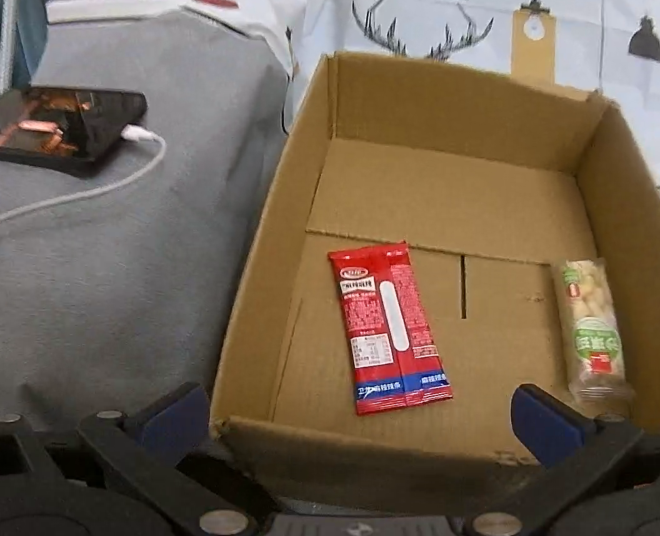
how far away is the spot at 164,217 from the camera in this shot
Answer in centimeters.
I'd say 29.1 centimeters.
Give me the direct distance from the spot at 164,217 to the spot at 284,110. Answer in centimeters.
Close to 23.8 centimeters.
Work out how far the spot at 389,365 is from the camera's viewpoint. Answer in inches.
Approximately 12.4 inches.
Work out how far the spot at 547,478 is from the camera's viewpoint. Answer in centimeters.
The camera is 6.8 centimeters from the spot at 547,478.
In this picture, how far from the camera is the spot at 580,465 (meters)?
0.071 meters or so.
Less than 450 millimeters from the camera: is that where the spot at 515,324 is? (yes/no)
Yes.
